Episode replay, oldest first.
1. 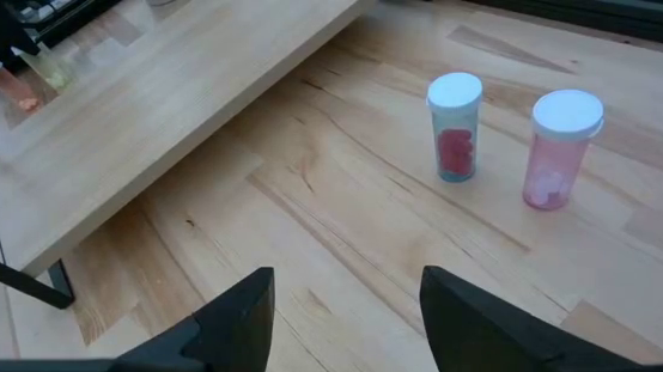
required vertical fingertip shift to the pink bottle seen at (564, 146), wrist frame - up: 2.4 centimeters
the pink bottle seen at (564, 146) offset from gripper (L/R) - right: 10.1 centimeters
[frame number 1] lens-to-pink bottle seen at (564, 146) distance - 17.2 centimeters
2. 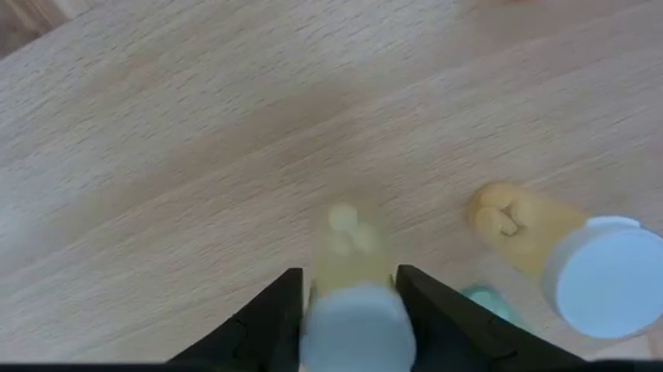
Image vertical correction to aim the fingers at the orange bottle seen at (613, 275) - up
